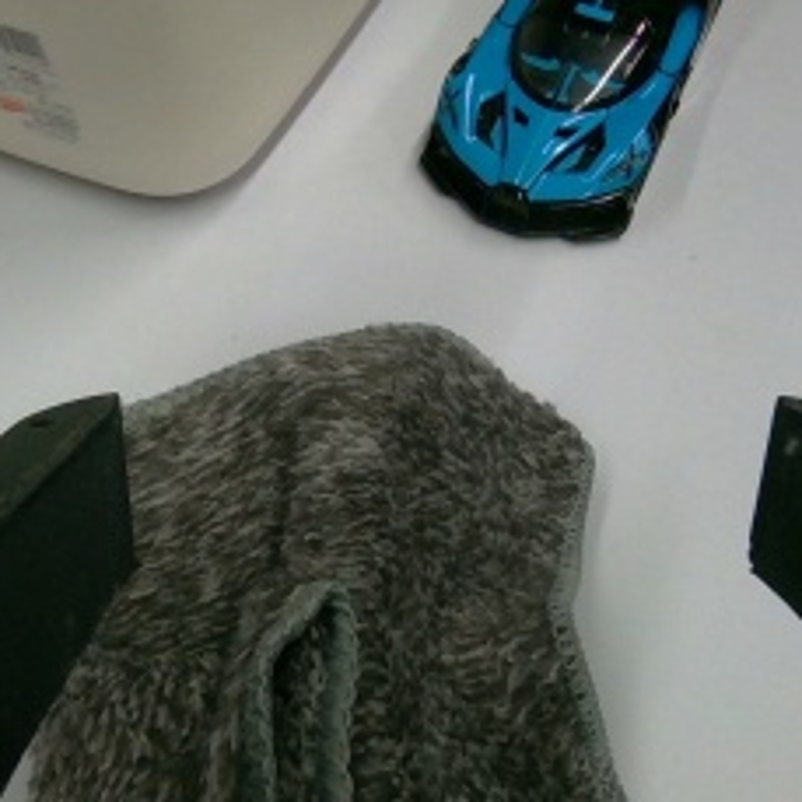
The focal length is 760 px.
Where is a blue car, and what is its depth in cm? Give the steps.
Location: (562, 85)
Edges: (482, 39), (669, 118)
Size in pixels = sqrt((669 - 482)**2 + (118 - 39)**2) = 203 px
Physical size ~ 6.3 cm
Depth = focal length * physical size / size in pixels = 760 * 6.3 / 203 = 23.6 cm
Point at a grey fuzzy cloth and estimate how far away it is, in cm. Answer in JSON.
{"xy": [330, 656], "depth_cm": 10.9}
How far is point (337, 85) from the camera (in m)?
0.26
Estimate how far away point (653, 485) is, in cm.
19.0
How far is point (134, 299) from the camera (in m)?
0.22
